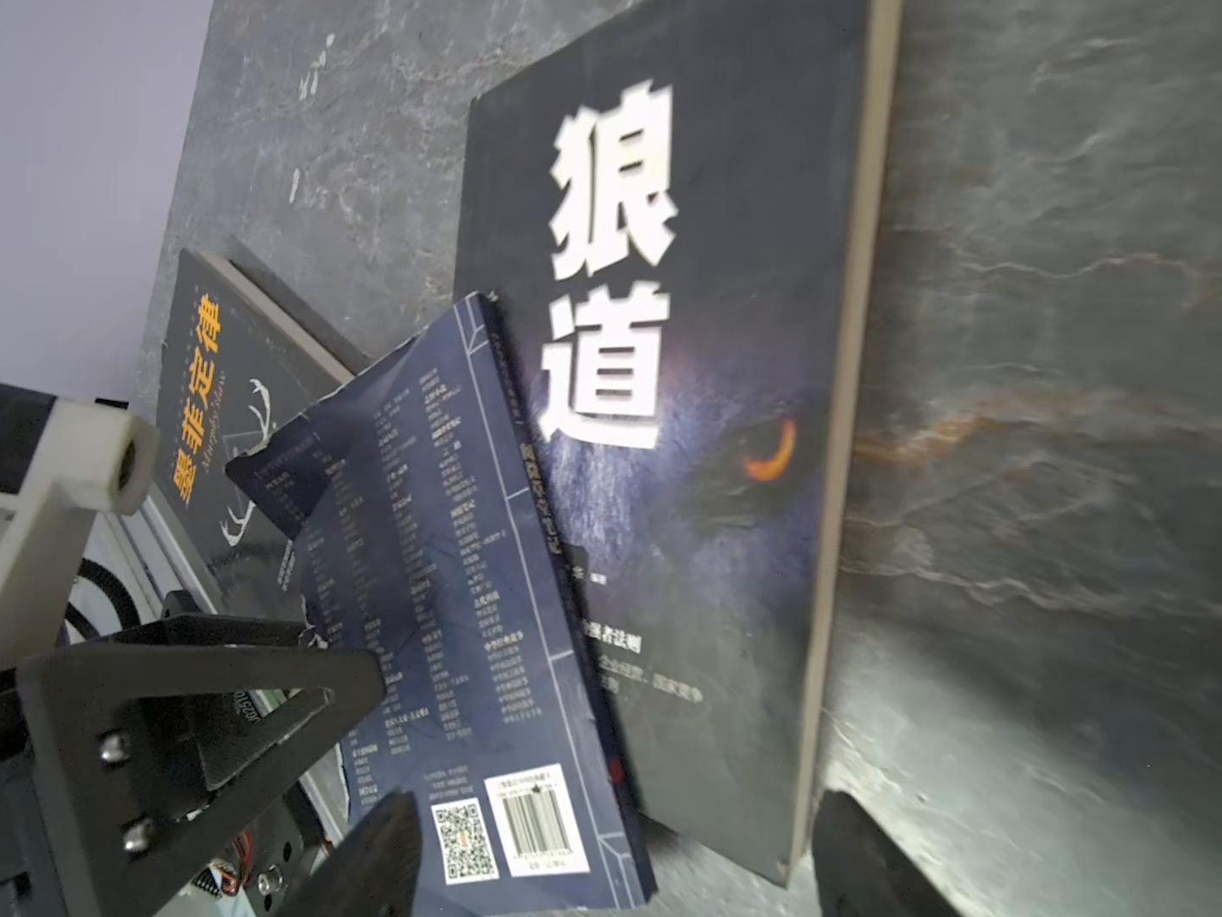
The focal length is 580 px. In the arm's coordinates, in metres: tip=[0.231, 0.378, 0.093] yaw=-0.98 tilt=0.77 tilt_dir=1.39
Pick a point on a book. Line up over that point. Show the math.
Book: at (677, 158)
Going straight down, the gripper lands at: (751, 714)
Gap right in the picture ~ -0.015 m
Gap up in the picture ~ 0.137 m
Picture right, in the arm's axes = (cos(yaw), sin(yaw)) = (cos(-0.98), sin(-0.98)) = (0.557, -0.830)
Picture up, in the arm's axes = (-sin(yaw), cos(yaw)) = (0.830, 0.557)
Move = gap right * picture right + gap up * picture up = -0.015 * (0.557, -0.830) + 0.137 * (0.830, 0.557) = (0.105, 0.089) m
New position = tip + move = (0.231, 0.378) + (0.105, 0.089) = (0.336, 0.467) m
Length of the move = sqrt(0.105**2 + 0.089**2) = 0.138 m
Lined up already (within 0.02 m)? 0.138 >= 0.02, so no
